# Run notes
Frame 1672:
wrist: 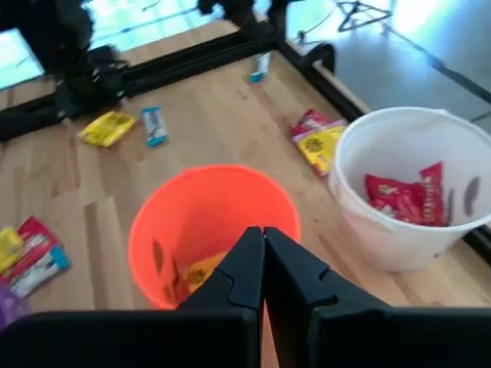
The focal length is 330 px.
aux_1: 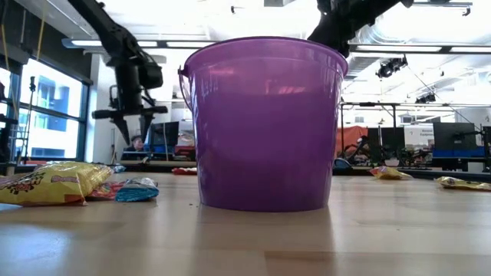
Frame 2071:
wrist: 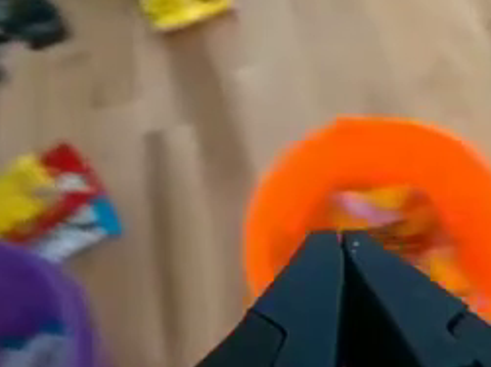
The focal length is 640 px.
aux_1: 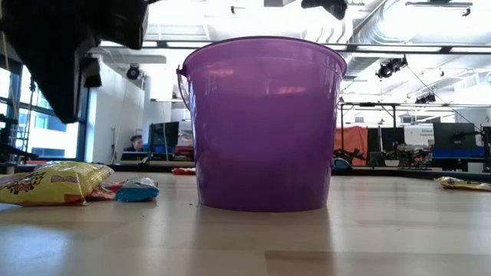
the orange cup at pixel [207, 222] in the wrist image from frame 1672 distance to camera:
14.3 inches
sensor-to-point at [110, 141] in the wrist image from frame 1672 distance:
20.7 inches
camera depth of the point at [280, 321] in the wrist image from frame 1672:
3.2 inches
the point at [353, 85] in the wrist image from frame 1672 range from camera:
76.0 inches
